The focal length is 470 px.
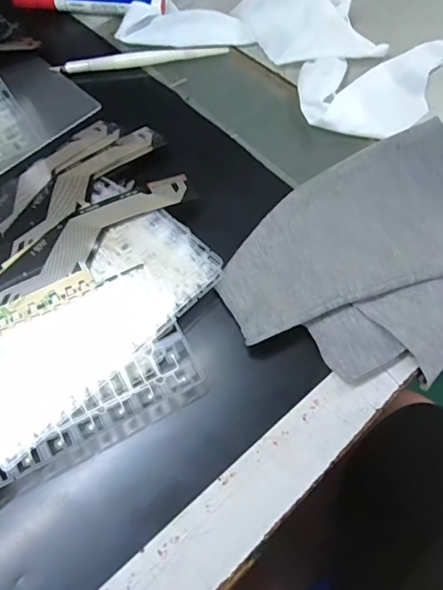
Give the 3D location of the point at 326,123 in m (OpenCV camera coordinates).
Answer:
(0.076, -0.124, 0.339)

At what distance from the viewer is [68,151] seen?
328mm

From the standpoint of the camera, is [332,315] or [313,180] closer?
[332,315]

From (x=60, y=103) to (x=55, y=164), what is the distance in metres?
0.074

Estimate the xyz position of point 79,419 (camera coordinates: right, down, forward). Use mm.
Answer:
(-72, 63, 238)

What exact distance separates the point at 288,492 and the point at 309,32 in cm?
33.6

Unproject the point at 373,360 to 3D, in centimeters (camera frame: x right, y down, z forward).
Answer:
(8.4, 3.6, 26.0)

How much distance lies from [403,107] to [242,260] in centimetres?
18.7

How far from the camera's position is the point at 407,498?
56.8 cm

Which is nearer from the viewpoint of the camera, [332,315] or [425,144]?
[332,315]

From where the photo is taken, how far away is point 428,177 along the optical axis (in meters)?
0.298

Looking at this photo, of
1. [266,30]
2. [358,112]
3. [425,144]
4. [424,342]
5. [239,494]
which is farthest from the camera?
[266,30]

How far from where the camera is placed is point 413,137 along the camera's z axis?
29.5 centimetres

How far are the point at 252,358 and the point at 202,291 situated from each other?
0.049 m

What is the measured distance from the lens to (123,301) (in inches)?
10.38

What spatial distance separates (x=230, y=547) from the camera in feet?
0.740

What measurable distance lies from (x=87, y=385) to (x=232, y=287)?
9.7cm

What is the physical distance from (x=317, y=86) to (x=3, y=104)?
0.758ft

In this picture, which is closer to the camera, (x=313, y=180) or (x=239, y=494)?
(x=239, y=494)

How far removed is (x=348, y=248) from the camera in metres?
0.287

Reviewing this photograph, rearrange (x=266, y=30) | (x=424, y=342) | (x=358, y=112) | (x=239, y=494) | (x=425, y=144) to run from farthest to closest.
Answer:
1. (x=266, y=30)
2. (x=358, y=112)
3. (x=425, y=144)
4. (x=424, y=342)
5. (x=239, y=494)

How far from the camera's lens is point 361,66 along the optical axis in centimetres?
37.6

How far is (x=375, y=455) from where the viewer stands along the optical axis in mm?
593
